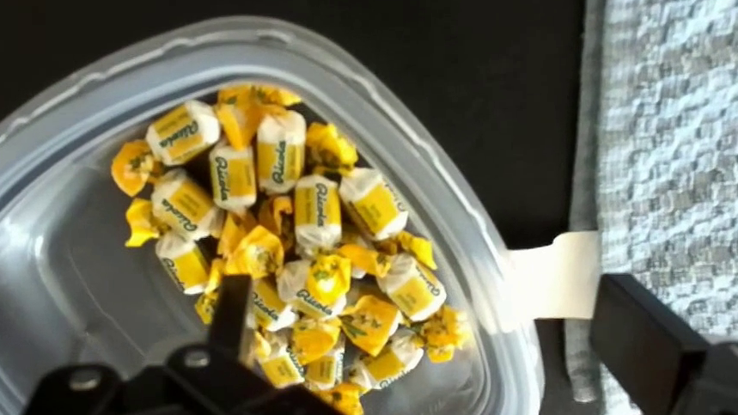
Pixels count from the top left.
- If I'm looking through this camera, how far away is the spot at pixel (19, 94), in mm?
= 202
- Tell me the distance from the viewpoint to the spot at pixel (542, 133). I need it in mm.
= 214
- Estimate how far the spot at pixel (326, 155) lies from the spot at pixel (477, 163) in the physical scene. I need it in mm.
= 52
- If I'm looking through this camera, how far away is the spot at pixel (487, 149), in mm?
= 215
